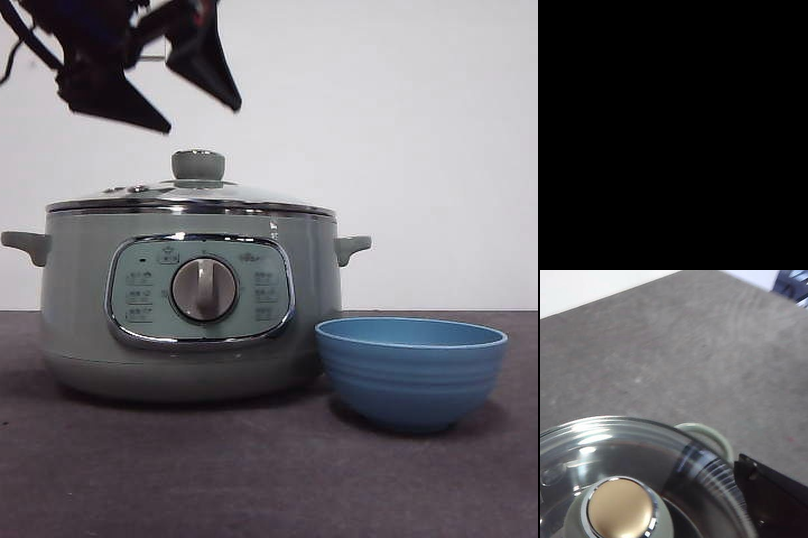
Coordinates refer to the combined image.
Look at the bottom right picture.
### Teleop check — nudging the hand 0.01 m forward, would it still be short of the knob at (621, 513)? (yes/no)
Yes.

